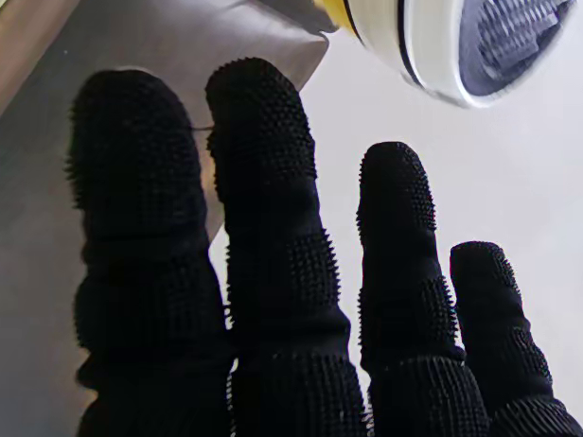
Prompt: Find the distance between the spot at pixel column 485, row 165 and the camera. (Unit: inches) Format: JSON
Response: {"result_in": 19.7}

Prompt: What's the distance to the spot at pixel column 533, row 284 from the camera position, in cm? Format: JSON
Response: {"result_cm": 49.6}

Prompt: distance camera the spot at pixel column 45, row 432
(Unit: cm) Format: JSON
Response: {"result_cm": 42.8}

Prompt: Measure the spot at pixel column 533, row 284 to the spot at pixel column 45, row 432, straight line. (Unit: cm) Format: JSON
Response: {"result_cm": 42.9}

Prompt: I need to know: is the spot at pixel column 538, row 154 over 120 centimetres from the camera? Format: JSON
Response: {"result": false}

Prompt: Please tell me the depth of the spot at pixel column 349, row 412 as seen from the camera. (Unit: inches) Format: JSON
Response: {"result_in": 3.4}

